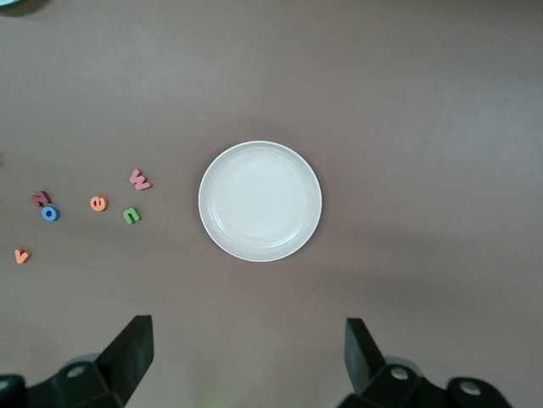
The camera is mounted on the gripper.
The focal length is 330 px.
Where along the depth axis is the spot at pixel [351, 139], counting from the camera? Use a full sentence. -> The depth of the spot at pixel [351, 139] is 526 mm.
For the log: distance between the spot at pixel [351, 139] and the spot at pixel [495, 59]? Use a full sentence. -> The vector from the spot at pixel [351, 139] to the spot at pixel [495, 59] has a length of 244 mm.
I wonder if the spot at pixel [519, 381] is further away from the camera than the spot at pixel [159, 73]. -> Yes
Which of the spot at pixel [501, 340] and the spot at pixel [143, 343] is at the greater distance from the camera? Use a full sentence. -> In terms of distance to the camera, between the spot at pixel [501, 340] and the spot at pixel [143, 343] the larger belongs to the spot at pixel [501, 340].
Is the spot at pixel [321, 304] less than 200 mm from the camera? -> No
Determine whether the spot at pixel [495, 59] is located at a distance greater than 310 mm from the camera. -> Yes
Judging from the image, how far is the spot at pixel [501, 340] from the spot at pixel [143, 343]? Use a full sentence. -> distance from the spot at pixel [501, 340] to the spot at pixel [143, 343] is roughly 670 mm
